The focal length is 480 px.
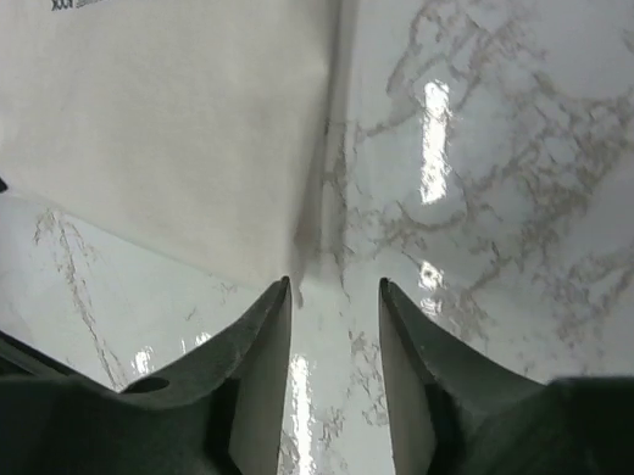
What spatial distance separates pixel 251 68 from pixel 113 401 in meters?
0.14

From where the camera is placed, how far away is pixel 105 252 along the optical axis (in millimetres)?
283

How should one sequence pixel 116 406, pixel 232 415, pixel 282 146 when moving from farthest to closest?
pixel 282 146 > pixel 232 415 > pixel 116 406

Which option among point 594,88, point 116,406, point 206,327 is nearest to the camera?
point 116,406

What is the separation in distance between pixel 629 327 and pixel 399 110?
0.10 m

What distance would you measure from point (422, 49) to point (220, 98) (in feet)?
0.23

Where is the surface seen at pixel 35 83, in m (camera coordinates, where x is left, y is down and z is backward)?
(0.131, -0.072, -0.226)

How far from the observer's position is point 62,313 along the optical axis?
337 mm

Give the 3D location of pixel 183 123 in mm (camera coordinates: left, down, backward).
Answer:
(49, -42, -178)

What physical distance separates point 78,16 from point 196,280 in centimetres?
12.6

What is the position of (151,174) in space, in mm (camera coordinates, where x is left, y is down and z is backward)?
(65, -25, -191)

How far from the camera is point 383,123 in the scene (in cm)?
15.9

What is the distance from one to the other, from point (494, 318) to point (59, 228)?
0.27 meters

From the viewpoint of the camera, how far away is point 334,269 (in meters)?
0.19

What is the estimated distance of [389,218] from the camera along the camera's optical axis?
0.17m

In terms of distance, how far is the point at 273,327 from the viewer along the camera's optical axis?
0.379ft

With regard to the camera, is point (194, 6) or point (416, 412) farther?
point (194, 6)

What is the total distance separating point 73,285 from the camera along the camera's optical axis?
31.7cm

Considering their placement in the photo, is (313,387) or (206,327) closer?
(313,387)

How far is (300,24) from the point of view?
149mm

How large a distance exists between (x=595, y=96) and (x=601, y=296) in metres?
0.06

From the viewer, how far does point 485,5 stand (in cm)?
13.0
